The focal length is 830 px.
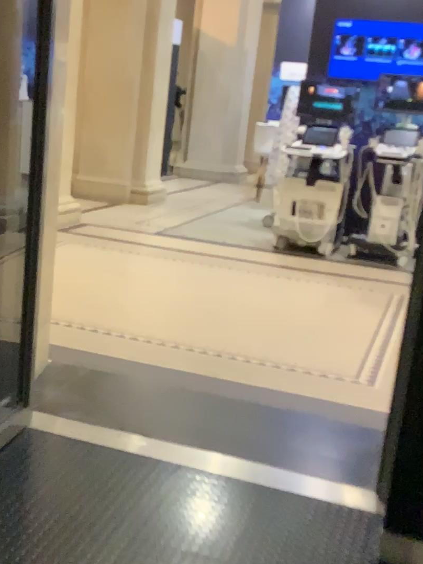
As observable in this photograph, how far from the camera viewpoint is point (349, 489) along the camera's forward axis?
9.66ft

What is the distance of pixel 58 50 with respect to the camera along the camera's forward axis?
123 inches

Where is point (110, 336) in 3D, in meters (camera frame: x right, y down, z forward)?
(-0.54, 0.29, 4.41)

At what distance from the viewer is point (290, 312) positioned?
4940 mm

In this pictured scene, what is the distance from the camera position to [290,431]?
3.41 m

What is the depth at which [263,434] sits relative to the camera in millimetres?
3342

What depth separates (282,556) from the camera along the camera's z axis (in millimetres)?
2502

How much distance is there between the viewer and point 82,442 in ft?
10.1

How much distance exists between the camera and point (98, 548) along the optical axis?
2.43 metres

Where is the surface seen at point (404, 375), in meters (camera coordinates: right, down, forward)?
(0.60, 0.30, 2.65)

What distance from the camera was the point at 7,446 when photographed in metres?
2.94

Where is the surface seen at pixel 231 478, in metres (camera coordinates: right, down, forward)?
(0.07, 0.70, 2.95)
